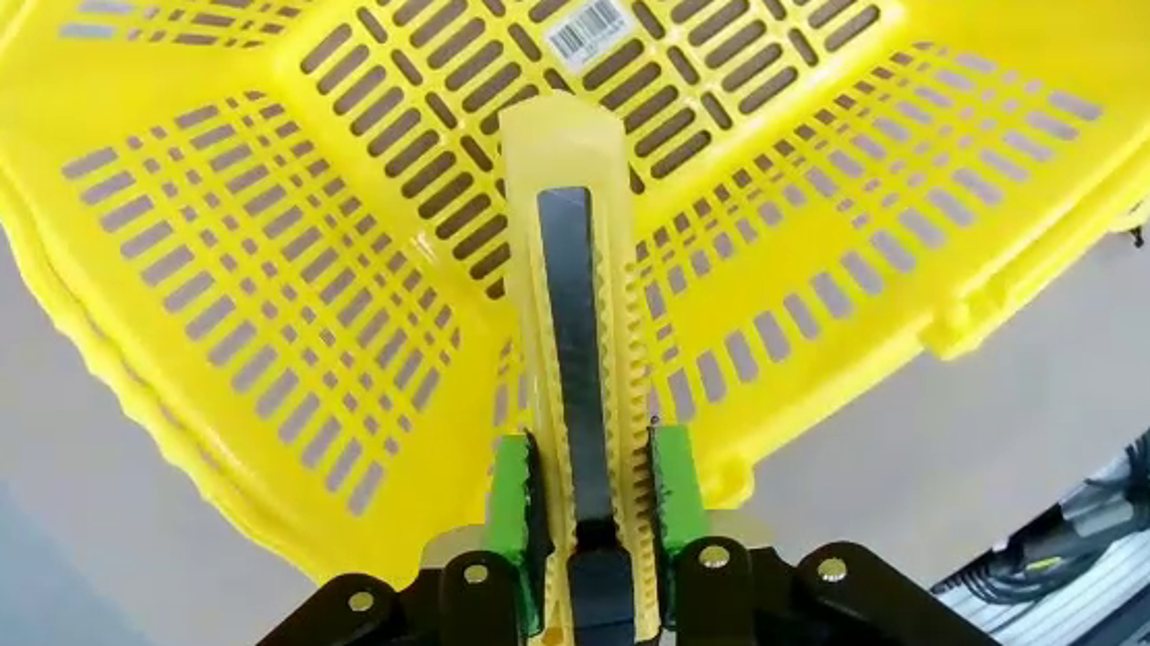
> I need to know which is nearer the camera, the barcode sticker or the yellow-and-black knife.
the yellow-and-black knife
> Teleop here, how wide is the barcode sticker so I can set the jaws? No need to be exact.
1 inch
